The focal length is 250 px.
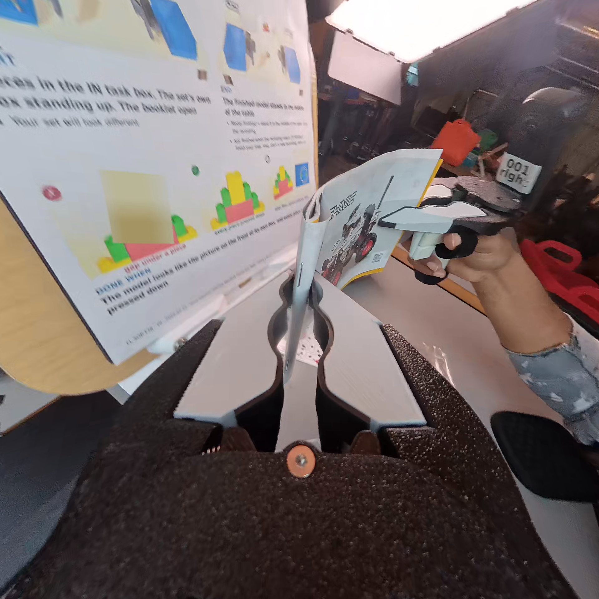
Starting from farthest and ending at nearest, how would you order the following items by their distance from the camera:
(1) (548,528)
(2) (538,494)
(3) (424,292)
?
1. (3) (424,292)
2. (2) (538,494)
3. (1) (548,528)

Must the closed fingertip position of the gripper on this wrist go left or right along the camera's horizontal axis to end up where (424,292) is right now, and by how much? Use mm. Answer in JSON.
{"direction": "right", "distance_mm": 334}

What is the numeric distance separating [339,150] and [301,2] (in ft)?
13.23

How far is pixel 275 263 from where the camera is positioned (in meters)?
0.29

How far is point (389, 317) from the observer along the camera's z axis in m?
0.56

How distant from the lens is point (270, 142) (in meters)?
0.24

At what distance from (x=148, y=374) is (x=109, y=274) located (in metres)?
0.22

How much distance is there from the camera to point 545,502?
385 millimetres

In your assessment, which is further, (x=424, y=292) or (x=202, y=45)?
(x=424, y=292)

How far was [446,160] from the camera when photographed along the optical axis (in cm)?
238.0

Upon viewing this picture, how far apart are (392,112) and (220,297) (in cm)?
70.3

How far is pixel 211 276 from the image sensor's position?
0.713 feet

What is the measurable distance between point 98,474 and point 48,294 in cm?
12.6

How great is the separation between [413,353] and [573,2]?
20.356 feet

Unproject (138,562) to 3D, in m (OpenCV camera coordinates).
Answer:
(-0.025, 0.041, 0.039)

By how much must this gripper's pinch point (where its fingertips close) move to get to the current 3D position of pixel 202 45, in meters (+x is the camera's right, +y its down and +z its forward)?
(-0.065, -0.156, 0.016)

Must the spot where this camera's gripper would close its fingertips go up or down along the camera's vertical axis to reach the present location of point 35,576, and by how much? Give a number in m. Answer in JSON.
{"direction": "down", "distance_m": 0.059}

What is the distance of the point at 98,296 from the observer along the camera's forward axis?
0.491 feet

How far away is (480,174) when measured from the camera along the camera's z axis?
97.59 inches

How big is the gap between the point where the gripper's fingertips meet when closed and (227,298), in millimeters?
105

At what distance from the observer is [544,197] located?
152.25 inches

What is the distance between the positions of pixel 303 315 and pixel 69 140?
0.15 meters

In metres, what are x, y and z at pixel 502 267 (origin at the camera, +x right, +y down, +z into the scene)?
(0.247, -0.039, 0.306)

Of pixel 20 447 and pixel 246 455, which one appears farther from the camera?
pixel 20 447

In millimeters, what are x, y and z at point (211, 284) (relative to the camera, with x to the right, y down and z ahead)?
(-76, -13, 219)

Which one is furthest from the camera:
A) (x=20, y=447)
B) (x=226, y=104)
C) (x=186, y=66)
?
(x=20, y=447)

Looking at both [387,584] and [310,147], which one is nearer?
[387,584]
